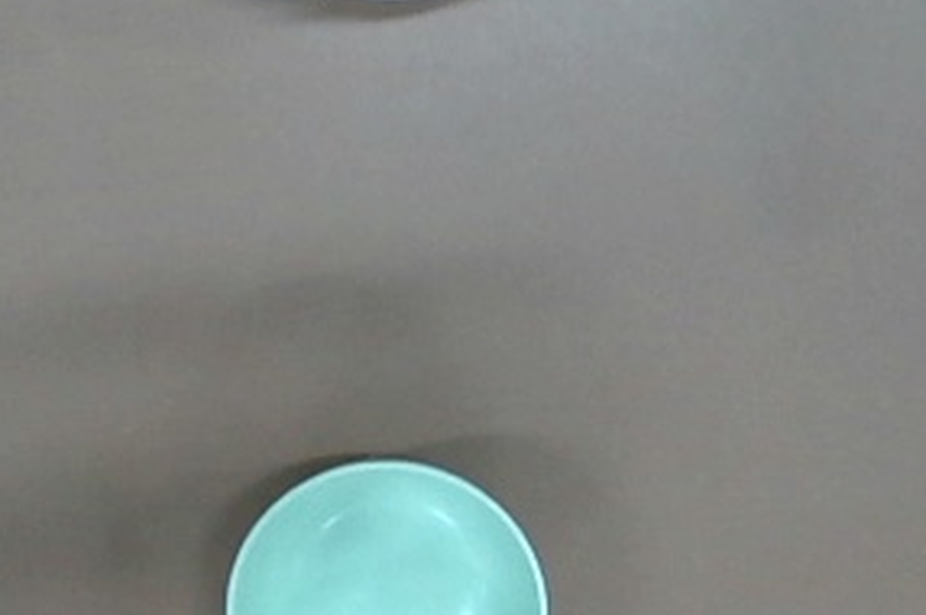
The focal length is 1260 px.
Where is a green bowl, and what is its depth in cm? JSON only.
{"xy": [386, 610], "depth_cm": 56.7}
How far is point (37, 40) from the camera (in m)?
0.541
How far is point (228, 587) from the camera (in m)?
0.575
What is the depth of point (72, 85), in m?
0.543
